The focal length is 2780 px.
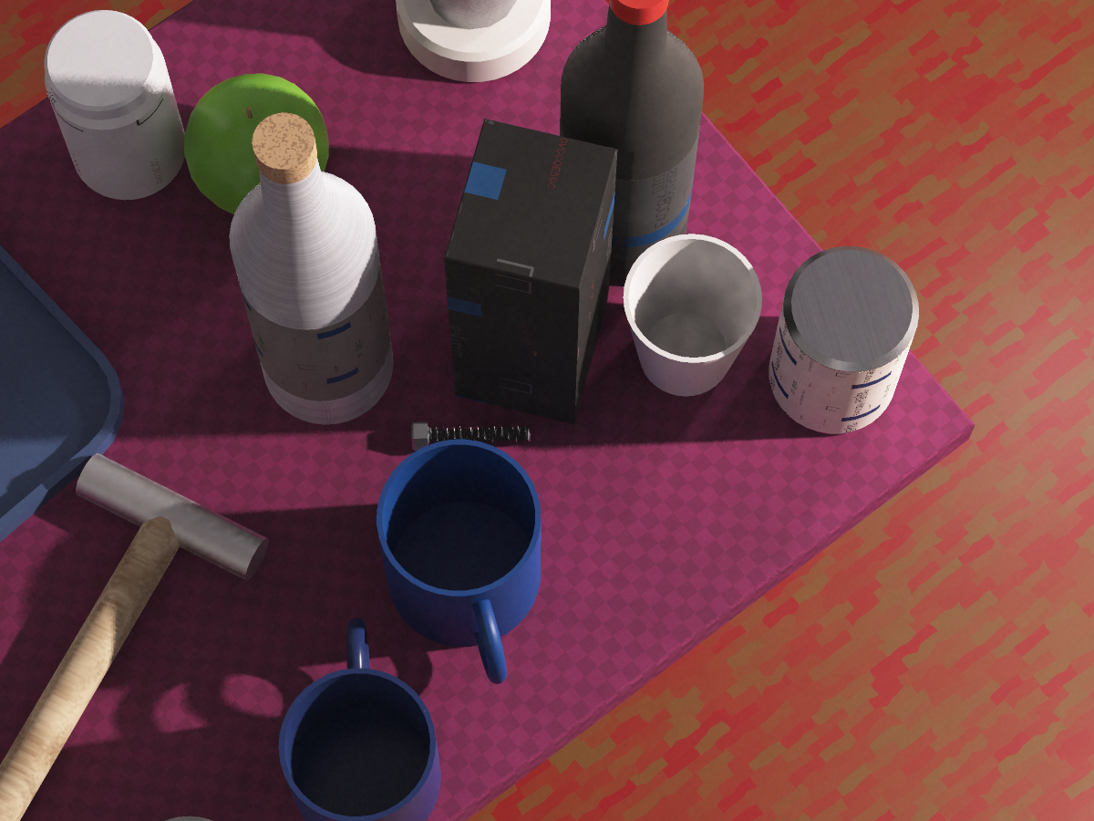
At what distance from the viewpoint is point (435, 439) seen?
5.218 ft

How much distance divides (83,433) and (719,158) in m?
0.410

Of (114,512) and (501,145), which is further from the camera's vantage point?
(114,512)

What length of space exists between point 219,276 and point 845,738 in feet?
3.291

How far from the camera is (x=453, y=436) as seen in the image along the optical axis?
1589 mm

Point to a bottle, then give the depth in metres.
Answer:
(639, 118), 1.440 metres

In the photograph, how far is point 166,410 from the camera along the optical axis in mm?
1605

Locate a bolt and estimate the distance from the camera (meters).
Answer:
(475, 433), 1.588 meters

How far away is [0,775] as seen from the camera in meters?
1.509

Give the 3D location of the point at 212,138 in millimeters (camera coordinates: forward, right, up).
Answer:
(1585, -191, 155)

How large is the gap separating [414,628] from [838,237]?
45.07 inches

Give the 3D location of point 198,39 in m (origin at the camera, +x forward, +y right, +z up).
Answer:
(1.686, -0.212, 0.225)

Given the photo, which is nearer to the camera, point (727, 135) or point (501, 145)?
point (501, 145)

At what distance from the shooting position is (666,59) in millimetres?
1424

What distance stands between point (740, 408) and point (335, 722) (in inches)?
11.63

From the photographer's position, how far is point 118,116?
5.075 ft

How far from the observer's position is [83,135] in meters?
1.566

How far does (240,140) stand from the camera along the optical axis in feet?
5.185

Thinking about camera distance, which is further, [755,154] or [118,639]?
[755,154]
